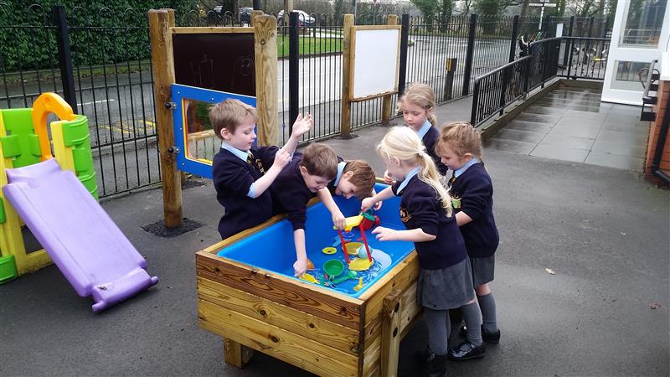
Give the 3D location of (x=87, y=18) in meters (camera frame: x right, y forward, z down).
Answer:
(-6.20, 13.18, -4.27)

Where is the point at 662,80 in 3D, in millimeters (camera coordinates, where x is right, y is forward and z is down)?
(4205, 6742, -1380)

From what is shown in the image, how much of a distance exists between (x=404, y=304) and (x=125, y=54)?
1645 centimetres

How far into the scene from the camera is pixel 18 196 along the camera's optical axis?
378cm

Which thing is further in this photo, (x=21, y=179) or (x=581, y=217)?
(x=581, y=217)

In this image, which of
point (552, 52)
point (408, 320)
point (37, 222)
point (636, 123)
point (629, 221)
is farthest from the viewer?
point (552, 52)

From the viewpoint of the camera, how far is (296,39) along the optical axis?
707cm

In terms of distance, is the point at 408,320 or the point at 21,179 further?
the point at 21,179

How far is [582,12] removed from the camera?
33.1 metres

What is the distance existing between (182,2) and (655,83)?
16842 millimetres

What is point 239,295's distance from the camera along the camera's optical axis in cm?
270

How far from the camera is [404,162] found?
271 centimetres

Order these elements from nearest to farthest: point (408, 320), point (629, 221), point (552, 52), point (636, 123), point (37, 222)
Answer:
point (408, 320), point (37, 222), point (629, 221), point (636, 123), point (552, 52)

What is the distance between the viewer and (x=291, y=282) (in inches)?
97.8

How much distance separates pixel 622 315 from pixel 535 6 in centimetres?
3649

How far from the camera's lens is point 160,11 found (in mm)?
4453

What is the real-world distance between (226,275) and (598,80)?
1471 centimetres

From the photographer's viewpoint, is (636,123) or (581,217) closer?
(581,217)

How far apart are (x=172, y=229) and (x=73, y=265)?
150 centimetres

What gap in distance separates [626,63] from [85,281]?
12.6m

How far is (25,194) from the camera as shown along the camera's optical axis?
3.81 meters

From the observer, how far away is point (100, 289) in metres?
3.64

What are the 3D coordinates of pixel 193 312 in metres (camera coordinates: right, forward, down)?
(-1.00, 3.73, 0.88)
